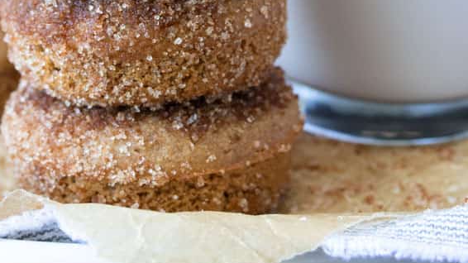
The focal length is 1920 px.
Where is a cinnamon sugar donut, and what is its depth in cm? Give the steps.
Location: (157, 150)
Edges: (7, 148), (288, 150)
Size in pixels = √((288 - 7)² + (150 - 148)²) = 281 px
Real size ≈ 7.6 cm
Depth = focal length × real size / size in pixels = 1920 × 7.6 / 281 = 51.9 cm
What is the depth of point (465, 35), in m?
0.570
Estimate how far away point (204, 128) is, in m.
0.516
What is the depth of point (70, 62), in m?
0.507
